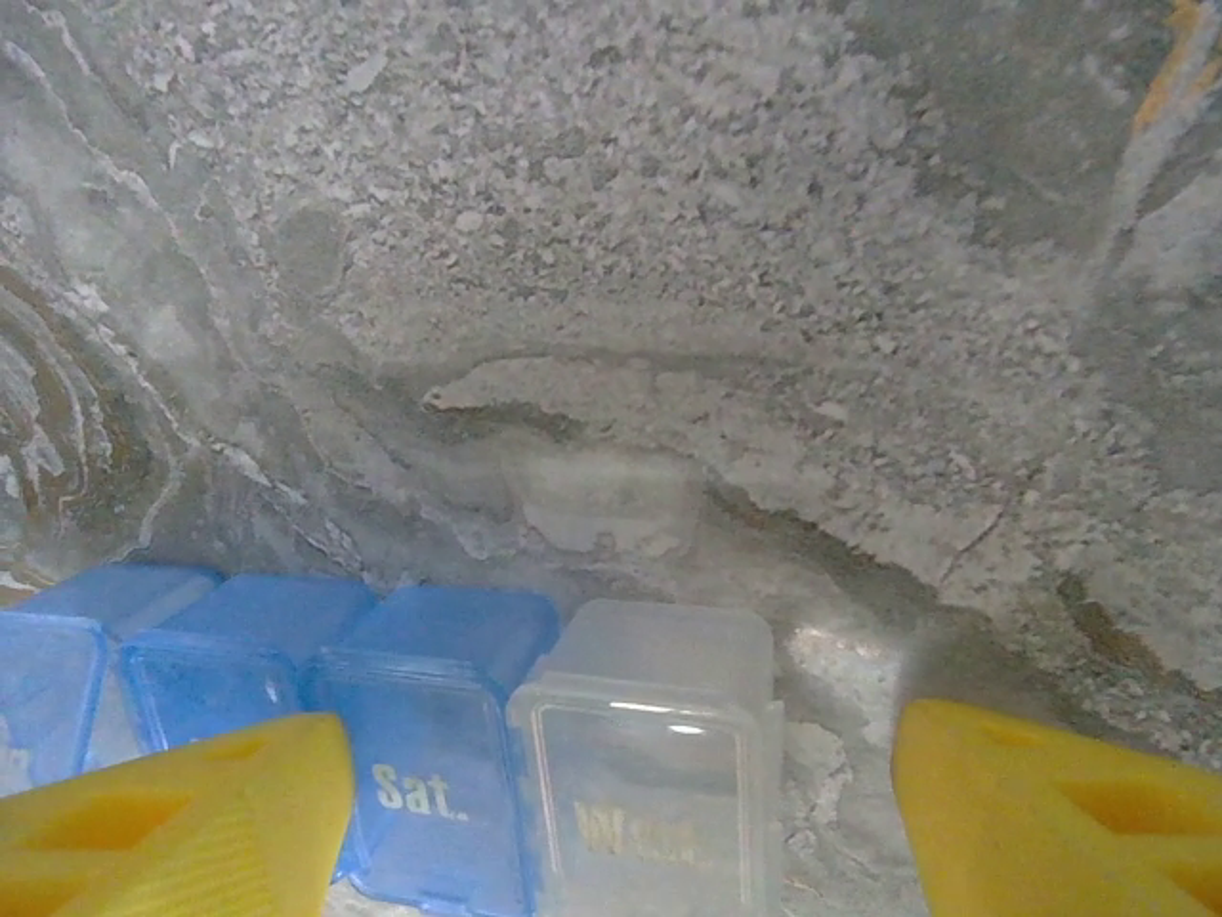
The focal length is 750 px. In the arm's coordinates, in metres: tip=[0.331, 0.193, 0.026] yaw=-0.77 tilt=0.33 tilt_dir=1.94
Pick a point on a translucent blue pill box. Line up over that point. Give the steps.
Translucent blue pill box: at (210, 673)
Going straight down, the gripper lands at: (622, 741)
Gap right in the image ≈ -0.052 m
Gap up in the image ≈ 0.008 m
Image right, in the arm's axes = (cos(yaw), sin(yaw)) = (cos(-0.77), sin(-0.77)) = (0.718, -0.696)
Image up, in the arm's axes = (-sin(yaw), cos(yaw)) = (0.696, 0.718)
Move = gap right · image right + gap up · image up = -0.052 · (0.718, -0.696) + 0.008 · (0.696, 0.718) = (-0.032, 0.042) m
New position = tip + move = (0.331, 0.193) + (-0.032, 0.042) = (0.299, 0.235) m
Distance to move = √((-0.032)² + 0.042²) = 0.053 m
Lined up before moving (within 0.02 m)? 0.053 ≥ 0.02, so no
